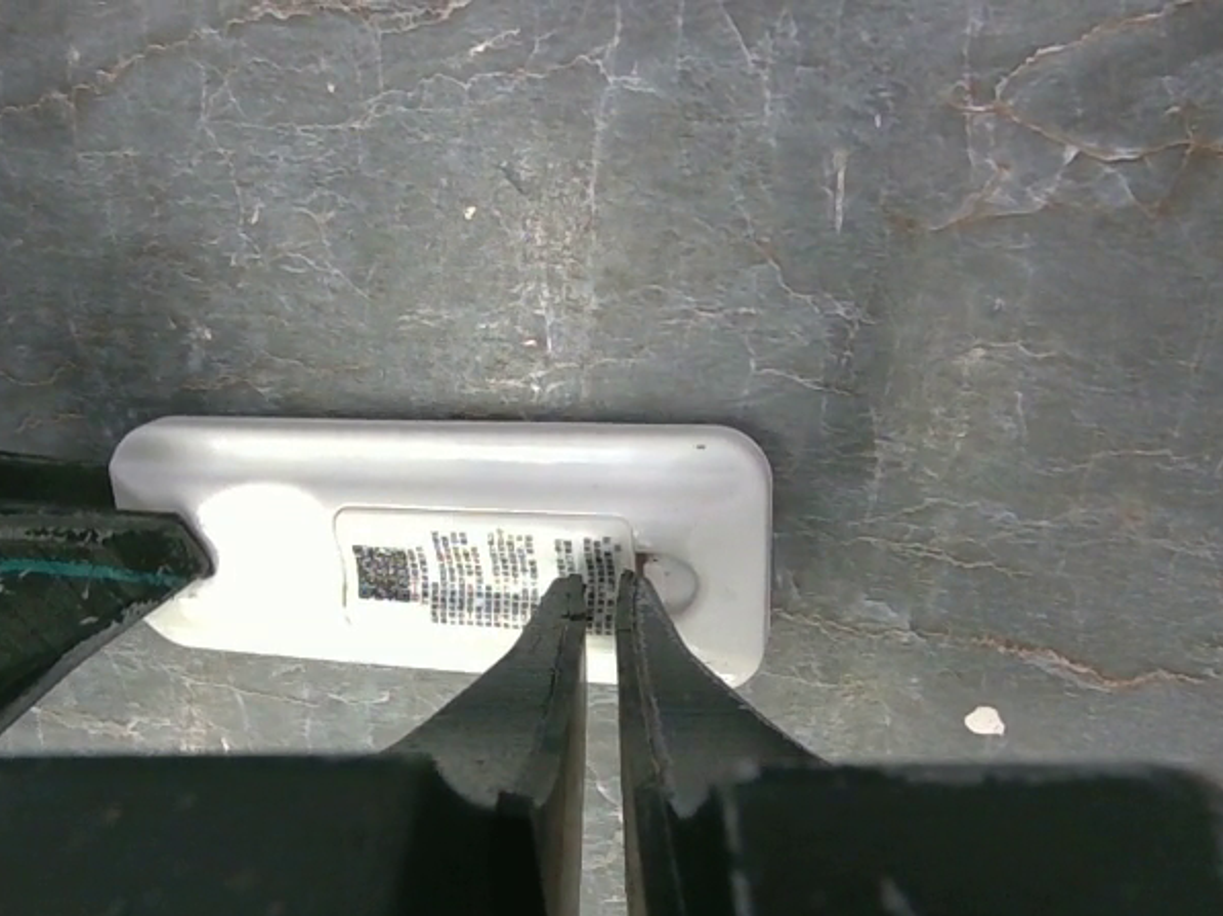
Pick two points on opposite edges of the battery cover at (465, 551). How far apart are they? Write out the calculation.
Actual size ~ 10.8 cm
Endpoints: (212, 547), (771, 557)
Apparent size = sqrt((771 - 212)**2 + (557 - 547)**2) = 559 px
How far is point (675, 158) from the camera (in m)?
0.150
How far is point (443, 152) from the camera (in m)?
0.159
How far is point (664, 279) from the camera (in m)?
0.157
